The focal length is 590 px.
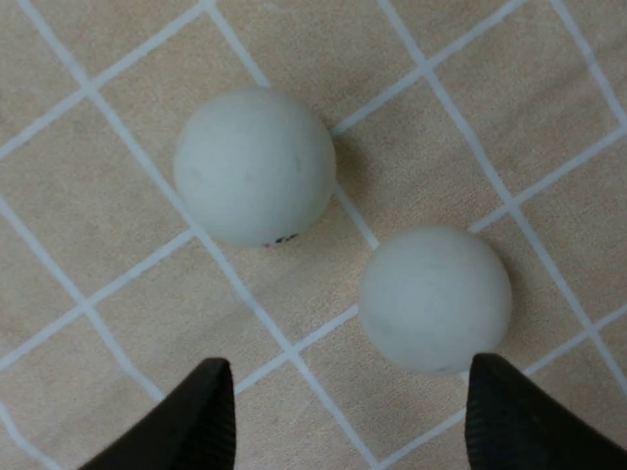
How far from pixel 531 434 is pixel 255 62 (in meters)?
0.12

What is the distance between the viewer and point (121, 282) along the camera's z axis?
0.566ft

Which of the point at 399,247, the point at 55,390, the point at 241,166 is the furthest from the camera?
the point at 55,390

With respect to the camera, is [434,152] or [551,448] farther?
[434,152]

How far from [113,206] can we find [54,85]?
3.5cm

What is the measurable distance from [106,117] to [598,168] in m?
0.14

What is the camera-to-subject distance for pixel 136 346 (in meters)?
0.17

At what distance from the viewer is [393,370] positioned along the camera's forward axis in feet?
0.59

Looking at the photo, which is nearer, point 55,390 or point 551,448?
point 551,448

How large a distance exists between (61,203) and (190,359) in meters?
0.06

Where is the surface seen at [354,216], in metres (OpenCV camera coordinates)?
(0.012, -0.005, 0.171)

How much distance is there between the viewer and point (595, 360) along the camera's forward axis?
0.597ft

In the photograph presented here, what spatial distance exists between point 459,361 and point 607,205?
7.2 cm

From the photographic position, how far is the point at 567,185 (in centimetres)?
17.2

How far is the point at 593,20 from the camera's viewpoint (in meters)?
0.16

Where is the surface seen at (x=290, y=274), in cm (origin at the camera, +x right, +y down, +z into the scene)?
(-0.7, 1.2, 17.3)

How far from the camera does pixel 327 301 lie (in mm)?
175

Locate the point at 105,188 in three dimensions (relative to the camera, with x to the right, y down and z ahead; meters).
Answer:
(-0.058, -0.013, 0.167)

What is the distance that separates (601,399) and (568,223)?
0.06 m

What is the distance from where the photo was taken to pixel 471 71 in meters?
0.17

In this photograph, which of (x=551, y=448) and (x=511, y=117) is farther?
(x=511, y=117)

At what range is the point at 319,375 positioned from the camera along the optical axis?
0.18 metres

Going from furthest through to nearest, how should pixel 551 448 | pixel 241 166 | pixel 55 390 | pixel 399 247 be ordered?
pixel 55 390, pixel 399 247, pixel 241 166, pixel 551 448
